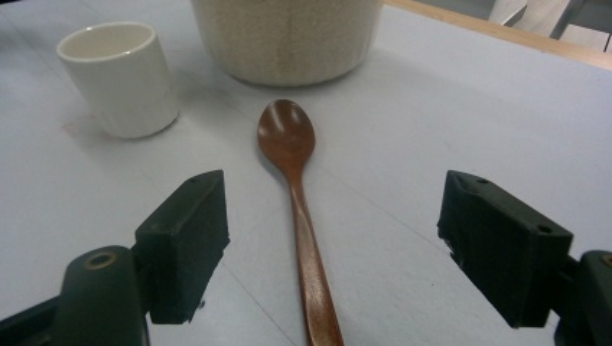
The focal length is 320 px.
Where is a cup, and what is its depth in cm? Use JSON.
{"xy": [116, 67], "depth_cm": 20.0}
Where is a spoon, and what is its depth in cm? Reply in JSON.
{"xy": [286, 131], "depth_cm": 22.3}
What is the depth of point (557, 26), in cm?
136.7
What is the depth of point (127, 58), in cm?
20.1
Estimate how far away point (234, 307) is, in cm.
15.9
